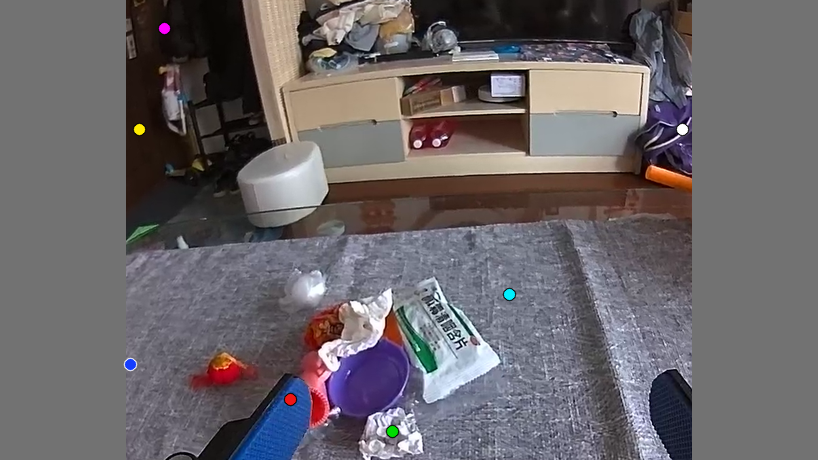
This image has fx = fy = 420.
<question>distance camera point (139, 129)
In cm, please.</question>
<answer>202.2 cm</answer>
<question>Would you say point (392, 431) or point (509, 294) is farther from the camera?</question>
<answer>Point (509, 294)</answer>
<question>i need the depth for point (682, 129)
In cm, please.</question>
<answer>138.2 cm</answer>
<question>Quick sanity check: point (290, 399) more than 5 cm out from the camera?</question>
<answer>Yes</answer>
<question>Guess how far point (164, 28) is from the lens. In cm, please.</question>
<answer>173.6 cm</answer>
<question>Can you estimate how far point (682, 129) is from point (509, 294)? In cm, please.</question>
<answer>143.1 cm</answer>
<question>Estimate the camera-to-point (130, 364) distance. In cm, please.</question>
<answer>43.0 cm</answer>
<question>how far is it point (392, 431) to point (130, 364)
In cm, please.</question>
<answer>37.4 cm</answer>
